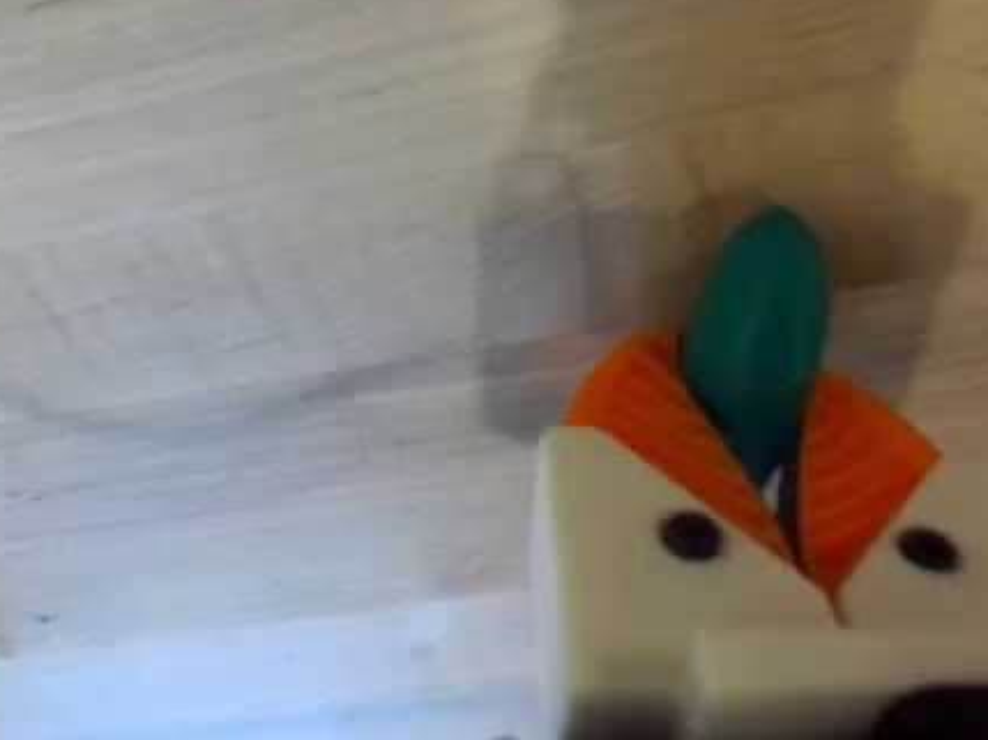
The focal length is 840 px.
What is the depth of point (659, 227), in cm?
18.1
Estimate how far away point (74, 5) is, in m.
0.152
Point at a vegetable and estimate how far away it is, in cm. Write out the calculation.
Pixel: (756, 326)
Endpoints: (685, 323), (820, 361)
Apparent size = sqrt((820 - 685)^2 + (361 - 323)^2) = 140 px
Physical size: about 2.9 cm
Distance from the camera = focal length * physical size / apparent size = 840 * 2.9 / 140 = 17.4 cm
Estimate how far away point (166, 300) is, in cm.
18.9
